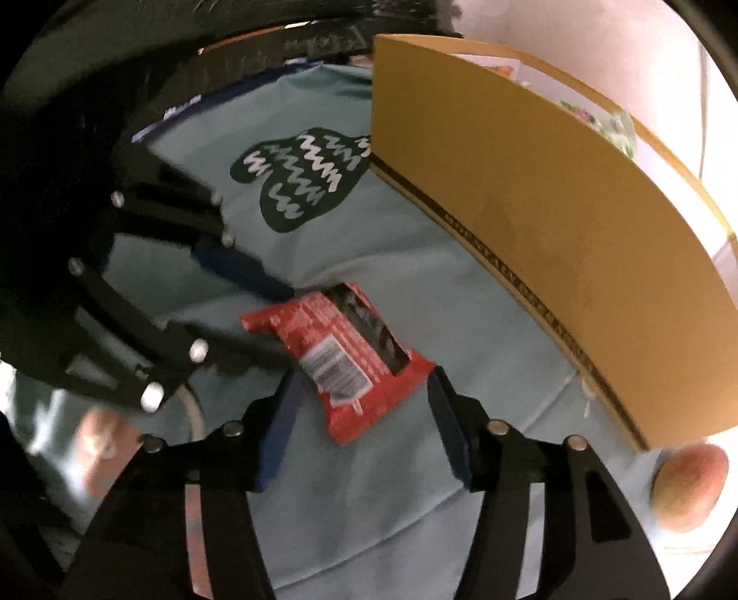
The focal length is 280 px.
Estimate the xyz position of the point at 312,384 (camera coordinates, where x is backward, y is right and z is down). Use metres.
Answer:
(-0.145, -0.028, 0.044)

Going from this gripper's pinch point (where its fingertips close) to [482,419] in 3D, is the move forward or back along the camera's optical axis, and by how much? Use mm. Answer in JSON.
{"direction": "back", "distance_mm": 47}

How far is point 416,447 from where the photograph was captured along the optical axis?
13.0cm

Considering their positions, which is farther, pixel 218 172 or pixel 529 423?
pixel 218 172

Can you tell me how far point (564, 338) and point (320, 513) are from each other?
17.2cm

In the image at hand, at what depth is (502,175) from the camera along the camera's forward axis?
0.125 m

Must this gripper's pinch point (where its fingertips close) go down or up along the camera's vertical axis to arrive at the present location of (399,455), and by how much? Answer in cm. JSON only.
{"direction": "down", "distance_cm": 4.1}

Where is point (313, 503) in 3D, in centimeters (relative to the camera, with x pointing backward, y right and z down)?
(-11.5, -2.6, 10.2)

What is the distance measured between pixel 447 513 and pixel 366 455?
5.5cm

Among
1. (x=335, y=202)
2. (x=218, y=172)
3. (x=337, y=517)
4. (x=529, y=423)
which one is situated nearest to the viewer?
(x=337, y=517)

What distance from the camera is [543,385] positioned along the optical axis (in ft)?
0.467

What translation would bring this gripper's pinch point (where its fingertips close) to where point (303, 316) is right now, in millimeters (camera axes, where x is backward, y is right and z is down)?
(-8, -32, -29)

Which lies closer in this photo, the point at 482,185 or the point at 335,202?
the point at 482,185

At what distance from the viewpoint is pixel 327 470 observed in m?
0.124

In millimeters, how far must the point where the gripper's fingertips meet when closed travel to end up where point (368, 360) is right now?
9

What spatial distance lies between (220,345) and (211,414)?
0.058 m

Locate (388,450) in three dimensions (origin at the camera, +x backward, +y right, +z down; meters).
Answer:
(-0.130, 0.012, 0.075)

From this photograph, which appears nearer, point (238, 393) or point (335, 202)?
point (238, 393)

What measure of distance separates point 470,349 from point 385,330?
5.4 centimetres

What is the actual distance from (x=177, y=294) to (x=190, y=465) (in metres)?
0.146

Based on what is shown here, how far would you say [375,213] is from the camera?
20.2 cm

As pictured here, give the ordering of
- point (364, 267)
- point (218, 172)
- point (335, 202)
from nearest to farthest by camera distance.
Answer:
point (364, 267) < point (335, 202) < point (218, 172)

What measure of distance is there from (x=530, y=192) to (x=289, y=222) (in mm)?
160

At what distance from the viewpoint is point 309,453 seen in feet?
0.421

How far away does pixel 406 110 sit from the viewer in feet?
0.491

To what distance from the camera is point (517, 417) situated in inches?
5.31

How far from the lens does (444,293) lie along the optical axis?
171mm
